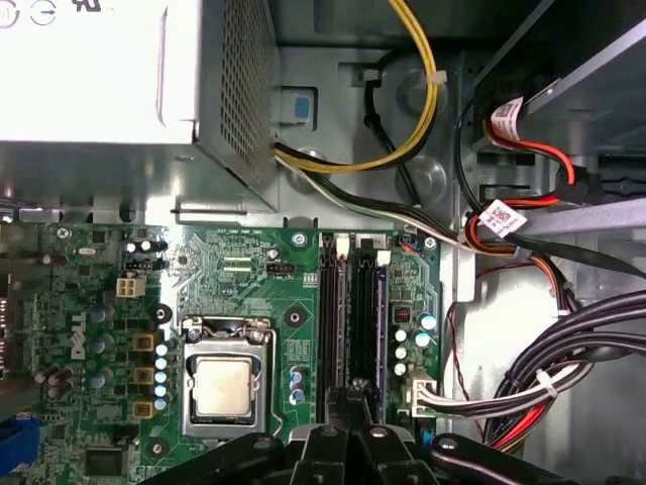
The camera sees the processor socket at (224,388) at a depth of 21.8 cm.
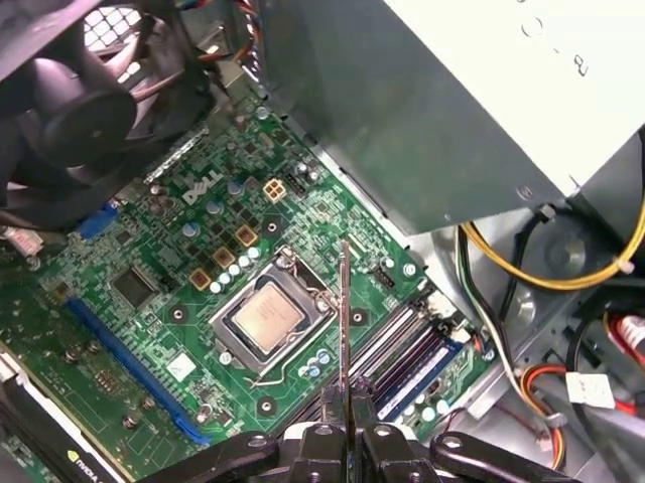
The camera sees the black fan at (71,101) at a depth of 12.3 cm.
